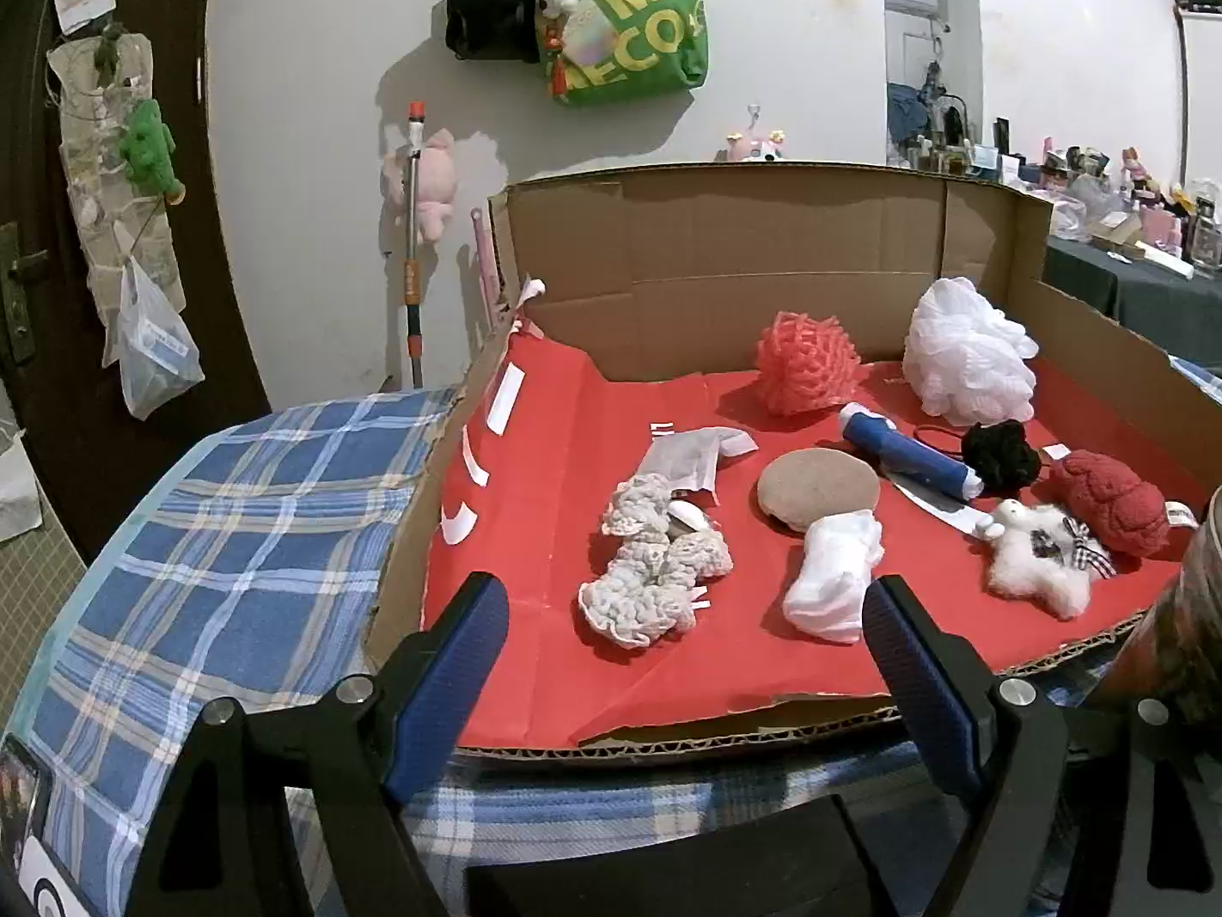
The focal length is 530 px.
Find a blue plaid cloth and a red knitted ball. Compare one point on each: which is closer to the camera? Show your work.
Blue plaid cloth: pixel (240, 579), depth ~ 19.7 cm
Red knitted ball: pixel (808, 362), depth ~ 26.2 cm
Depths: 19.7 < 26.2
Closer to the camera: blue plaid cloth
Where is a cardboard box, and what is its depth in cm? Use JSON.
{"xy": [665, 269], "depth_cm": 31.2}
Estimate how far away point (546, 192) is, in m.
0.279
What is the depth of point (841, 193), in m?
0.297
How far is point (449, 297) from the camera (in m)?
1.167
